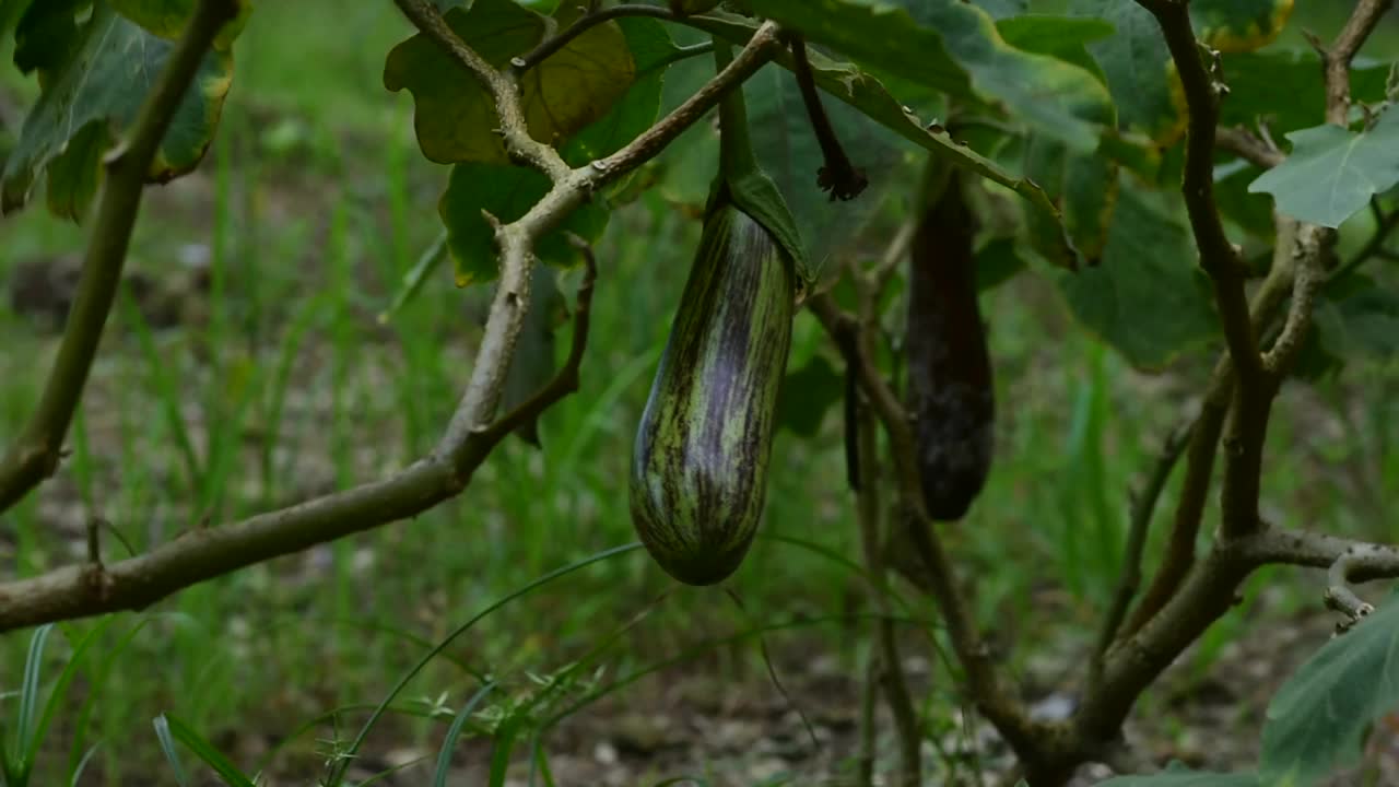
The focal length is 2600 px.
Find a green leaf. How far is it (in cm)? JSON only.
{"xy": [884, 108], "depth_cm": 97.7}
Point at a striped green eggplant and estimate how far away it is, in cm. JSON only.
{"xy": [715, 402], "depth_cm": 97.0}
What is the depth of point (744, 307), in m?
0.99
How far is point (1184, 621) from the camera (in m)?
1.29
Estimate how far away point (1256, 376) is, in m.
1.18
